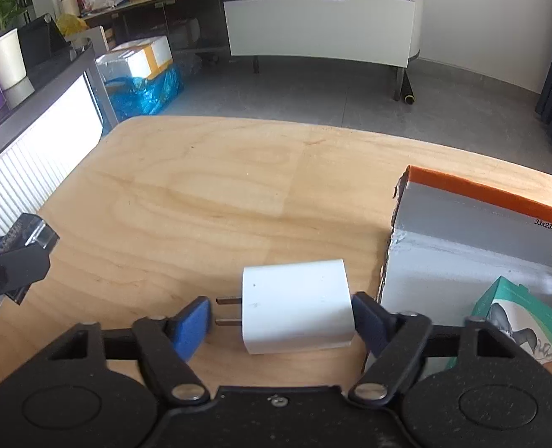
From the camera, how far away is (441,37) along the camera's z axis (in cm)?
101.8

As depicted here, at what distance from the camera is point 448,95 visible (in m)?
1.038

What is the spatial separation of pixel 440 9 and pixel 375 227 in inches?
51.13

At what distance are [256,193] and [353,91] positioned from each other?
1.006m

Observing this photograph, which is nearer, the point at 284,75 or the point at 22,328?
the point at 22,328

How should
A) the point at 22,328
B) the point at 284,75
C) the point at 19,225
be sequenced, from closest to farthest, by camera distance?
the point at 19,225 → the point at 22,328 → the point at 284,75

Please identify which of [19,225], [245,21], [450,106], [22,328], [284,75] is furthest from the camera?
[284,75]

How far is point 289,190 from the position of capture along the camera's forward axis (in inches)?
8.23

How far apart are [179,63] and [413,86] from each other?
963 millimetres

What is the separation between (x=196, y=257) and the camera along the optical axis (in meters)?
0.178

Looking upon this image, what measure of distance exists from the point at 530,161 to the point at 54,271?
46.77 inches

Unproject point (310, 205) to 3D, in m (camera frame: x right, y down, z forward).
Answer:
(0.022, -0.012, 0.199)

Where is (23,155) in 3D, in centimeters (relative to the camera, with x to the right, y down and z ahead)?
(-38.3, -10.6, 34.9)

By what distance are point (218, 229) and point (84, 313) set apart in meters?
0.100

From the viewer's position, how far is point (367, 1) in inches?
26.67

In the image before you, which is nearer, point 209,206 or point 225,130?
point 209,206

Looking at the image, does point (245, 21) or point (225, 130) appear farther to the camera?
point (245, 21)

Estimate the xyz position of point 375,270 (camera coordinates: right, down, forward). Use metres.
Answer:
(0.054, 0.025, 0.164)

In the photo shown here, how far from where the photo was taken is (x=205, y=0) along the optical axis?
40.39 inches

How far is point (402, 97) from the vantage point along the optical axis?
100.8 cm

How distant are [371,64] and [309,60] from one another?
0.277 metres

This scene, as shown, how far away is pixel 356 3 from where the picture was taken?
0.693 meters

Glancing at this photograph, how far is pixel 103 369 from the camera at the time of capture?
5.7cm
